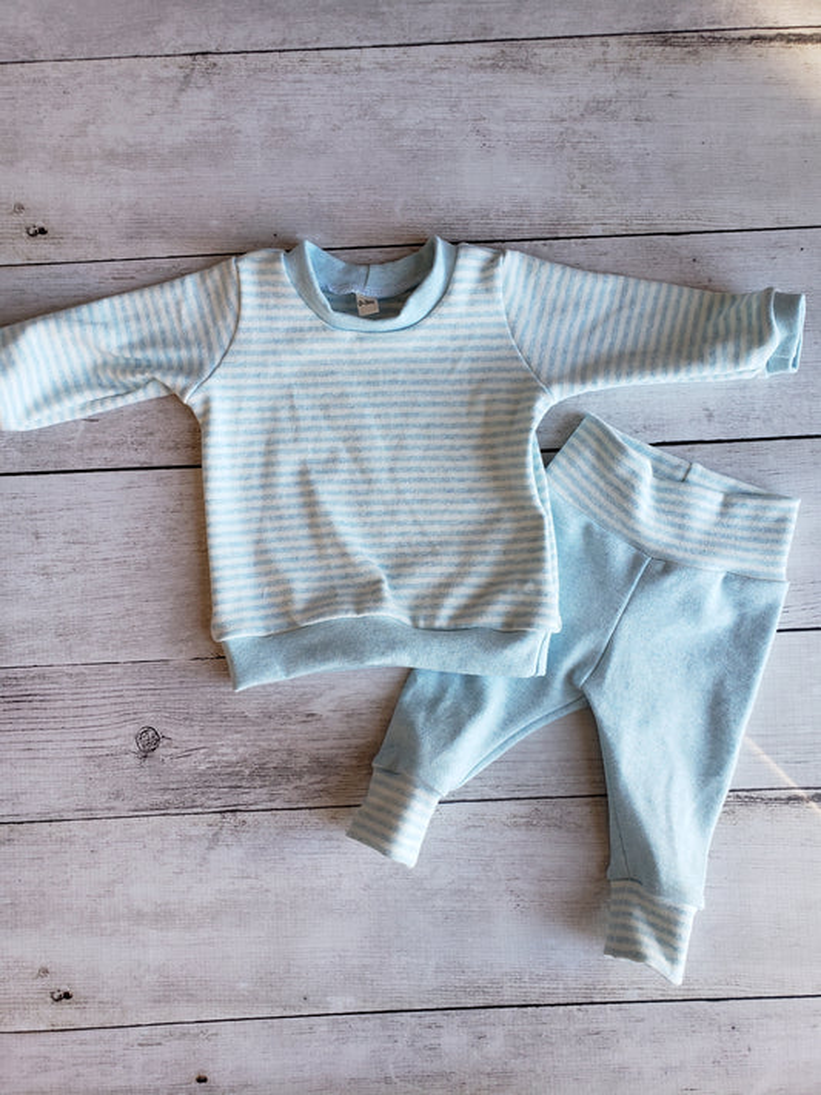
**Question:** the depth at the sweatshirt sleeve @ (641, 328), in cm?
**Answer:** Around 84.6 centimetres

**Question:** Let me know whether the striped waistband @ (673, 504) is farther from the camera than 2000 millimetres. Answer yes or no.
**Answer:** No

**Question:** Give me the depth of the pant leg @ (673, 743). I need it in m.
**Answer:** Around 0.857 metres

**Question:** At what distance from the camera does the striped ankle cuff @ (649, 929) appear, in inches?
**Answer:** Around 33.4 inches

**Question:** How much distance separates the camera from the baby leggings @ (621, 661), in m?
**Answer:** Around 0.850 metres

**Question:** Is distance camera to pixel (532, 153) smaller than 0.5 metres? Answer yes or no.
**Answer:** No

